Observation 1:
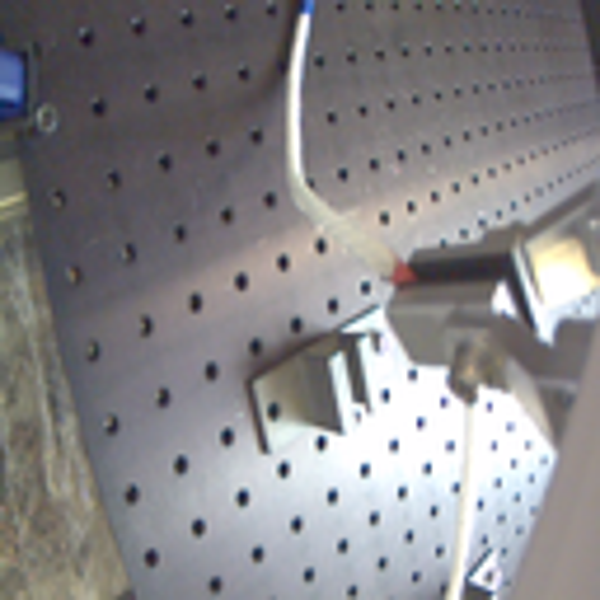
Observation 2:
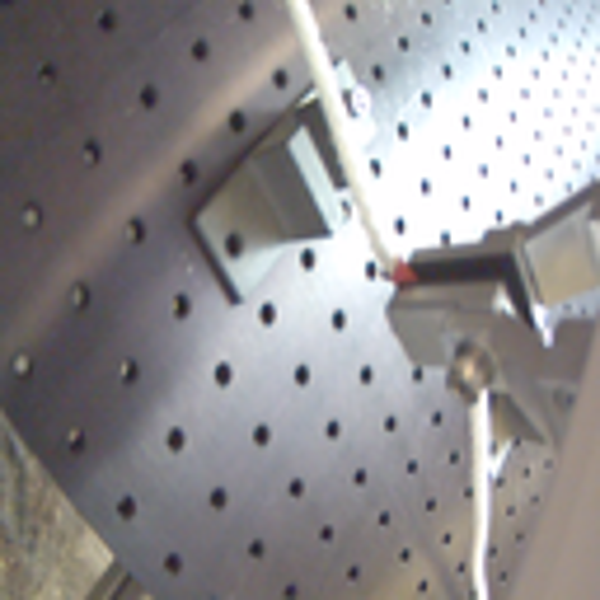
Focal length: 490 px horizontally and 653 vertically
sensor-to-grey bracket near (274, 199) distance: 18cm
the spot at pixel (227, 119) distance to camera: 17cm
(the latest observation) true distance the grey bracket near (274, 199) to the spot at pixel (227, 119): 3cm
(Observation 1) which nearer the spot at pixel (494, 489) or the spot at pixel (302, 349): The spot at pixel (302, 349)
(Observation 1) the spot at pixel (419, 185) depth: 30cm
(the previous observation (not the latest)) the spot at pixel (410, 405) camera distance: 30cm
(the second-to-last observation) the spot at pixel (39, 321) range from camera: 19cm
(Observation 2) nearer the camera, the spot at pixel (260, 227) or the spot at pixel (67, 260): The spot at pixel (67, 260)
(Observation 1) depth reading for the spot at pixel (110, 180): 21cm
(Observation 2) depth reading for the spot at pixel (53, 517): 59cm
